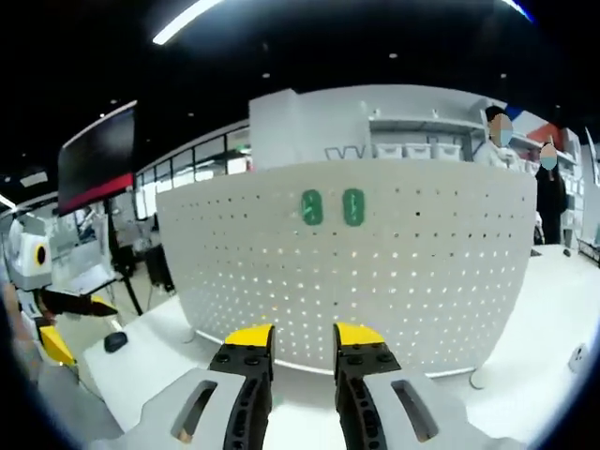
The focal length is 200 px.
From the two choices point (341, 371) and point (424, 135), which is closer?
point (341, 371)

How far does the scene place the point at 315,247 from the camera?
25.8 cm

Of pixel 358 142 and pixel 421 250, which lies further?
pixel 358 142

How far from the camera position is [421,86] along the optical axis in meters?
1.88

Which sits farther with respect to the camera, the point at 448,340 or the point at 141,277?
the point at 141,277

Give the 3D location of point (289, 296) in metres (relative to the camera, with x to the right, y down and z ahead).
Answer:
(-0.022, 0.099, 0.293)

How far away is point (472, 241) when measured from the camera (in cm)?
18.7

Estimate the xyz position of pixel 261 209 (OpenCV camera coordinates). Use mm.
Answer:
(-59, -31, 271)

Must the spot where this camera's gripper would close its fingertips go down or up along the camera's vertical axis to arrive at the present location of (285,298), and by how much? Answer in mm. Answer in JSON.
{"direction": "down", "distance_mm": 48}

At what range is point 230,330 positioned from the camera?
372 mm

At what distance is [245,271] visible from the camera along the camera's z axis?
1.014 feet

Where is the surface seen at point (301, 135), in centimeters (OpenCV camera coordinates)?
(-3.6, -138.7, 261.8)

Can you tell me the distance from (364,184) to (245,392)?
22.2cm

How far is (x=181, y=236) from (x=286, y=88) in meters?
2.99

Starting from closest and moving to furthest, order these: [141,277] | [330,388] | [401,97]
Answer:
[330,388] → [401,97] → [141,277]

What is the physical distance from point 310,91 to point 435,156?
2025 mm

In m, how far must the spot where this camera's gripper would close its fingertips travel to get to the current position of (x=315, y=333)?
0.20

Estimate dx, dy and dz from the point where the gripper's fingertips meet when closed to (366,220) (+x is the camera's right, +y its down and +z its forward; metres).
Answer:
(0.063, -0.069, 0.101)

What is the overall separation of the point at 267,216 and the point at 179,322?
0.48 meters

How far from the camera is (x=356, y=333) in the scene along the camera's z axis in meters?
0.09

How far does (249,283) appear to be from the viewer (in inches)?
12.31

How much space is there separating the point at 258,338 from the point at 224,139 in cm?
441.7

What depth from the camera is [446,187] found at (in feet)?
0.61

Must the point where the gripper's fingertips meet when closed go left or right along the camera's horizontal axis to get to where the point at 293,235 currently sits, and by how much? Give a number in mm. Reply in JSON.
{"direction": "left", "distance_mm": 25}

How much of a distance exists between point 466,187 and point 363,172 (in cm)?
13.4

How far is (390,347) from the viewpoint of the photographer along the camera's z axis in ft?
0.85

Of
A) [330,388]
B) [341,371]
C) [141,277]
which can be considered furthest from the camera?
[141,277]
